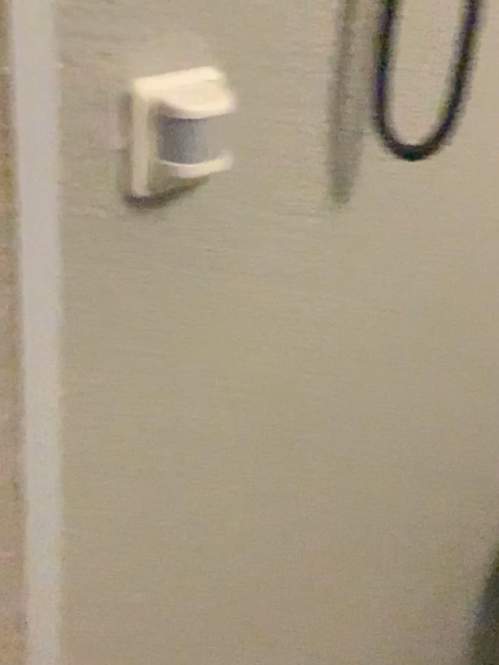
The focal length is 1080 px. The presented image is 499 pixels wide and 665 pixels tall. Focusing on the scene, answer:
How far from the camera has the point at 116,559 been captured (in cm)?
92

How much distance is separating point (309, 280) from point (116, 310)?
8.8 inches

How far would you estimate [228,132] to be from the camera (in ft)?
2.55

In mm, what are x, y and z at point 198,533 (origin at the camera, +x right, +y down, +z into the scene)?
(-47, 185, 995)

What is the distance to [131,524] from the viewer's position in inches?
36.0

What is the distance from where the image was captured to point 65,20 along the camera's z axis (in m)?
0.67

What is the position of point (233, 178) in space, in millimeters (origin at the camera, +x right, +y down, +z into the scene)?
(-12, -120, 838)

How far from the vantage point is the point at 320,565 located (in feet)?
3.91

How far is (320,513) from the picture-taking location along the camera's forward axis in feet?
3.76

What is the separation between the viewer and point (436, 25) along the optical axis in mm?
953

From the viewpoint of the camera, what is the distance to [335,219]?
0.96 m

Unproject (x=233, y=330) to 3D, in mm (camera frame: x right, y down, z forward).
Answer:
(-13, -1, 912)

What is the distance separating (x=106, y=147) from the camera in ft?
2.40
